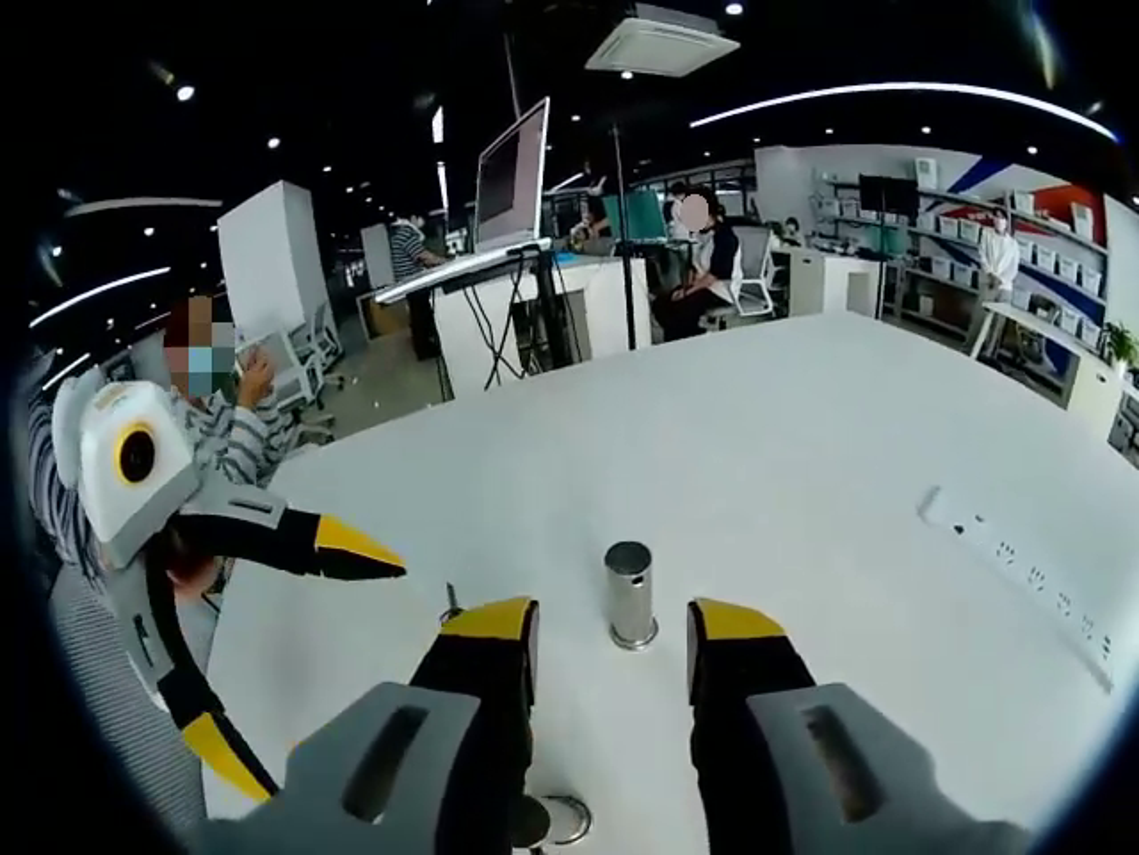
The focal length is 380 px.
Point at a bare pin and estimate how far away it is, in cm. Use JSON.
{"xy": [630, 590], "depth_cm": 14.4}
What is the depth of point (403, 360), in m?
3.486
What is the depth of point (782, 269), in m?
3.024
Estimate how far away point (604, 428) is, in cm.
36.4
